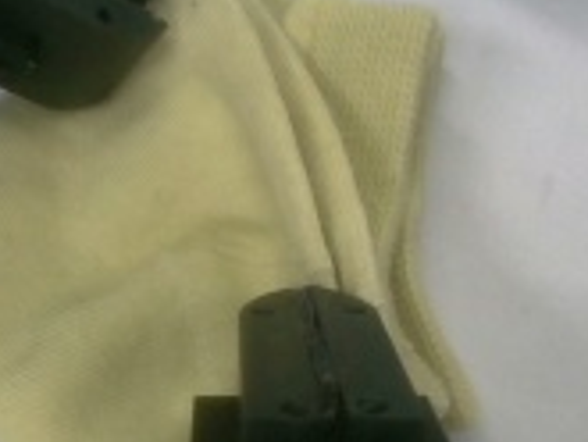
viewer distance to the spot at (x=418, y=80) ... 109 mm
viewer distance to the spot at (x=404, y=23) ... 109 mm
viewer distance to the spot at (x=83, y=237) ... 124 mm
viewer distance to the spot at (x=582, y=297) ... 120 mm
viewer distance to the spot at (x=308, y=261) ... 101 mm
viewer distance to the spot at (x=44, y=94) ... 130 mm
